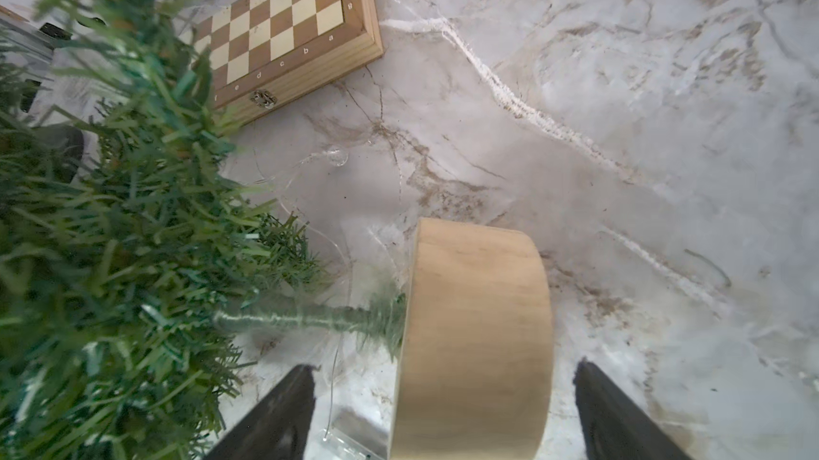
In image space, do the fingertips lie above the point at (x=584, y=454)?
yes
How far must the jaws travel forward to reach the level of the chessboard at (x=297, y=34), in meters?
about 0.254 meters
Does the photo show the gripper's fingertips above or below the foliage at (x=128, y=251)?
below
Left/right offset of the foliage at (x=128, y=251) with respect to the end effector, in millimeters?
left 106 millimeters
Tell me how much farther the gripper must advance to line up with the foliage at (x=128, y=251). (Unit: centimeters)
about 2.4 centimeters
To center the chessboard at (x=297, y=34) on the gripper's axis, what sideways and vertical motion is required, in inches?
left 5.3 inches / up 3.2 inches
